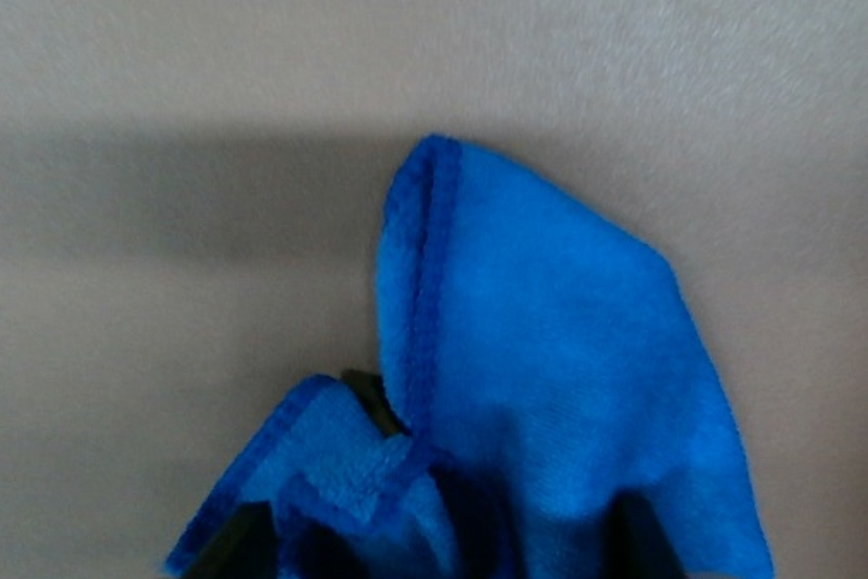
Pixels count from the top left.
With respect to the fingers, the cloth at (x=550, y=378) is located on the right.
